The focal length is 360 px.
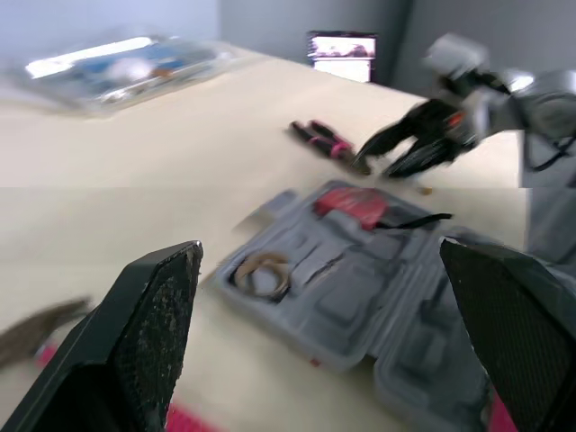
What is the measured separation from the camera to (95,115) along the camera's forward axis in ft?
1.60

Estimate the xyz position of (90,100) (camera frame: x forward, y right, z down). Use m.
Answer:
(0.506, -0.290, -0.166)

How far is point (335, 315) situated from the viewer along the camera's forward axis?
0.24m

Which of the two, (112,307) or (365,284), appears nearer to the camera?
(112,307)

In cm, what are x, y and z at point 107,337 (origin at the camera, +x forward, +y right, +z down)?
(5.8, -3.0, 2.0)

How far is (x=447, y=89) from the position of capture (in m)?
0.35

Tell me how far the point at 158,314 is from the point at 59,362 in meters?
0.02

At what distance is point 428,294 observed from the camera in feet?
0.89

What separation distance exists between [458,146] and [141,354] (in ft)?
1.26

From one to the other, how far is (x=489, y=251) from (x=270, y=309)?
0.594 feet

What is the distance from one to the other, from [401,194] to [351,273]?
0.16m

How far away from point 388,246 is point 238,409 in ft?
0.59

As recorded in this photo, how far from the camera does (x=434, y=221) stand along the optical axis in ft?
1.12

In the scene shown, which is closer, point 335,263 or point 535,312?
point 535,312

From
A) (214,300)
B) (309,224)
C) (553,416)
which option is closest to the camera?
(553,416)

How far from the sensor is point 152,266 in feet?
0.24

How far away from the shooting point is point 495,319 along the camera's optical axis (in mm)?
76

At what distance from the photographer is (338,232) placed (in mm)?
322

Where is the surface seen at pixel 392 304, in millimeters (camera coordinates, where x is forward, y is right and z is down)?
(254, 72, 63)

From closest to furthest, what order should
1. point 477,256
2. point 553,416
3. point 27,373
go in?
point 553,416 → point 477,256 → point 27,373

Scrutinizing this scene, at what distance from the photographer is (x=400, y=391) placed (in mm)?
203

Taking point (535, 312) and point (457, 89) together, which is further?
point (457, 89)

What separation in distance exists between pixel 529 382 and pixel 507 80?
36.3 centimetres
